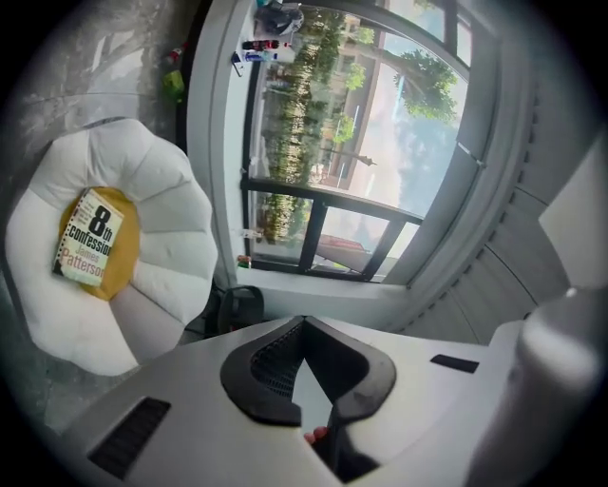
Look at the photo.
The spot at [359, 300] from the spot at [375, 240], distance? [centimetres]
71.5 centimetres
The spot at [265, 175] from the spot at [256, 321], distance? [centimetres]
144.2 centimetres
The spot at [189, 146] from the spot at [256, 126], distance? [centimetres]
50.2 centimetres
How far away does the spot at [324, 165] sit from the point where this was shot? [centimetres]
107.0 centimetres
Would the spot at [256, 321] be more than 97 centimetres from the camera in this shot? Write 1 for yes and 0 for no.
1
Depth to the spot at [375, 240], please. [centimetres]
148.3 centimetres
